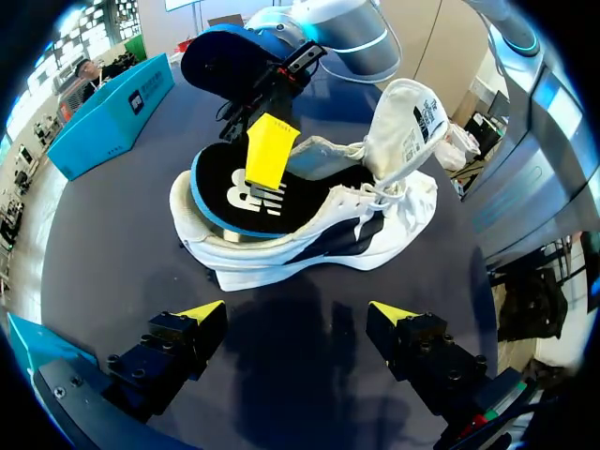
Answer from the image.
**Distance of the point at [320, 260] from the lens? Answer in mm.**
I'd estimate 194 millimeters.

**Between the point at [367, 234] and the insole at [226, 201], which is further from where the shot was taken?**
That's the point at [367, 234].

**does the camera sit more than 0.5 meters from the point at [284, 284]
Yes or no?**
no

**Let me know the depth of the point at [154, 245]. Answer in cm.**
I'd say 20.9 centimeters.

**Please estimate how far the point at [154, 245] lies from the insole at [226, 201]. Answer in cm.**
~18.6 centimeters

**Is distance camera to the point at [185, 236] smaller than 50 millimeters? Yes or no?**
no

